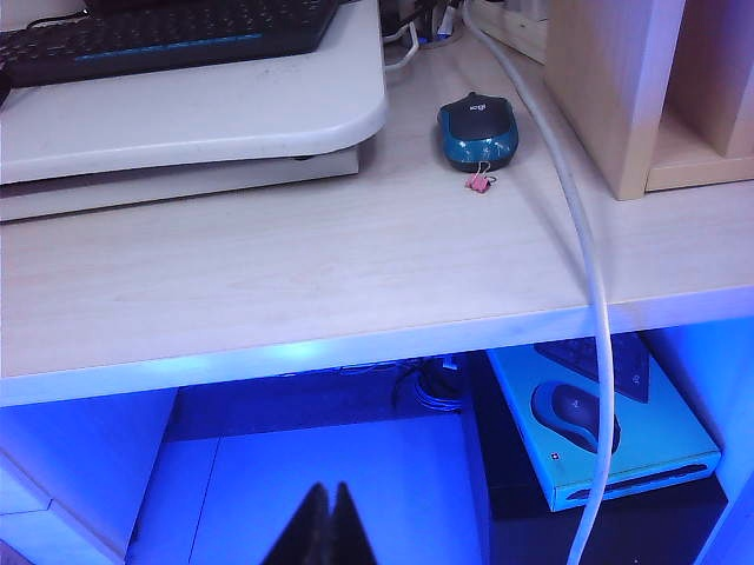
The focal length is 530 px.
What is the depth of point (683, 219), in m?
0.322
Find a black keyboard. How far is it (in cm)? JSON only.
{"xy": [154, 35], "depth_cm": 48.5}
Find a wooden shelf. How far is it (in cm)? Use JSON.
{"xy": [624, 82], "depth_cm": 31.4}
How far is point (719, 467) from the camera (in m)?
0.493
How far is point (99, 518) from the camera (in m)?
0.878
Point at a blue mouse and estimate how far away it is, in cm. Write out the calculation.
Pixel: (480, 131)
Edge pixels: (438, 135), (517, 129)
Apparent span = sqrt((517 - 438)^2 + (135 - 129)^2) = 79 px
Actual span ≈ 5.8 cm
Depth = focal length * actual span / apparent span = 530 * 5.8 / 79 = 38.9 cm
